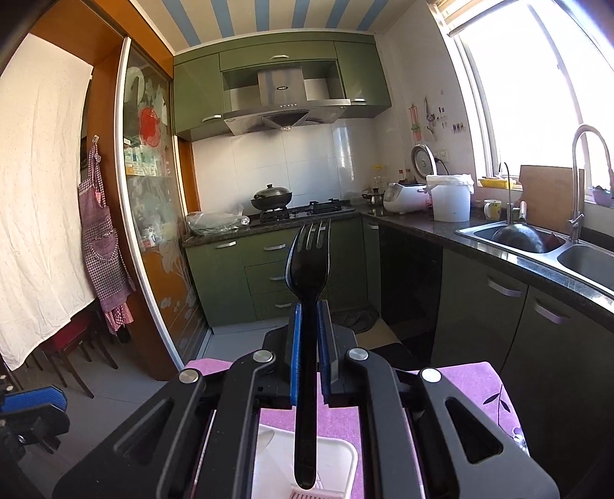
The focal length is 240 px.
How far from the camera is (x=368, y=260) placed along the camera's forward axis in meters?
1.66

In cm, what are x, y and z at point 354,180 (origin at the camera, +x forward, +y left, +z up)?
(210.6, -46.5, 67.9)

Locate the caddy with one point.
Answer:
(338, 461)

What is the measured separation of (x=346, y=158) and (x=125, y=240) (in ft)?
6.20

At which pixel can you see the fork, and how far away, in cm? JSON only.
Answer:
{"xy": [309, 261], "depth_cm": 12.4}

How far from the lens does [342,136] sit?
200.4 cm

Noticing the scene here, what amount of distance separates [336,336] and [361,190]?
2.20 metres

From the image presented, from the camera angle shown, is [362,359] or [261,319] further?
[261,319]

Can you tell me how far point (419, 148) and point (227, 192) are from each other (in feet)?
5.21

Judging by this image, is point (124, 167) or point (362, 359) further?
point (124, 167)

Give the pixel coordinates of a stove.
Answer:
(299,211)

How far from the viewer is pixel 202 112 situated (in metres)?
1.45

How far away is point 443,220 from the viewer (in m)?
0.97

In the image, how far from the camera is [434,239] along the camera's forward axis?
0.81m

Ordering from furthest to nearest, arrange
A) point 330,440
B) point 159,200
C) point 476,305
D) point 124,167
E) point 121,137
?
point 159,200
point 124,167
point 121,137
point 476,305
point 330,440

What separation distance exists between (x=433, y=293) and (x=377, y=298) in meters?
0.74

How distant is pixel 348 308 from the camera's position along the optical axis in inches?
72.05

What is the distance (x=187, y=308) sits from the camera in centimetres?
146.1

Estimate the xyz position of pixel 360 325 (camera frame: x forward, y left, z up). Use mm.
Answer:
(1639, -408, -525)

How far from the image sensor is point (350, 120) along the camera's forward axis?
1970 millimetres
